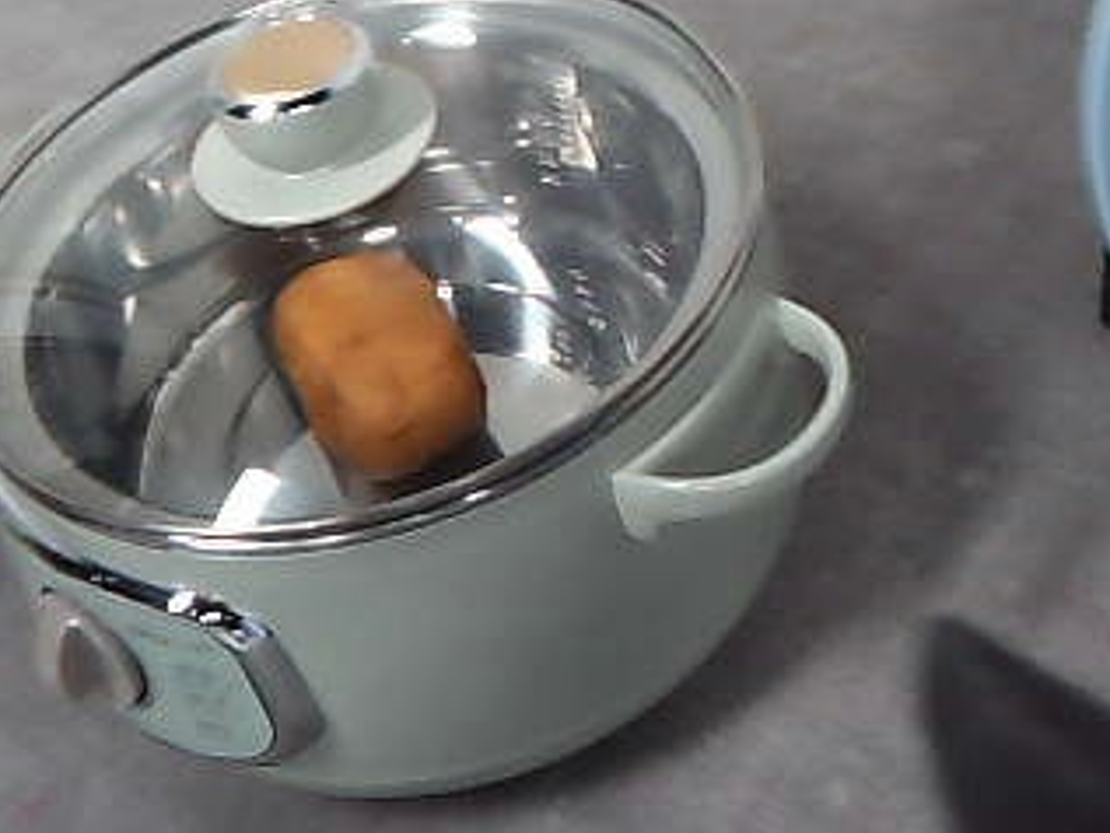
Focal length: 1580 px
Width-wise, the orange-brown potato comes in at 53 mm.
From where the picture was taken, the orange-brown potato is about 467 mm away.
